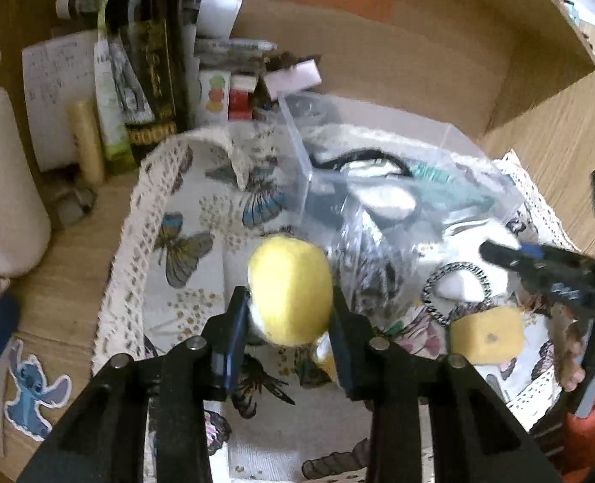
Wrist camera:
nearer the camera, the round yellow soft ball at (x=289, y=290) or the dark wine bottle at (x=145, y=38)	round yellow soft ball
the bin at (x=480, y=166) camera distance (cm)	26.5
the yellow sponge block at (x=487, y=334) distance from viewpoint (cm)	12.9
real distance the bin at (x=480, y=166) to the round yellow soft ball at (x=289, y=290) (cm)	31.3
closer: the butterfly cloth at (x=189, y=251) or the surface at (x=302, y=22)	butterfly cloth at (x=189, y=251)
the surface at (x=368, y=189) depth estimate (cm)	16.4
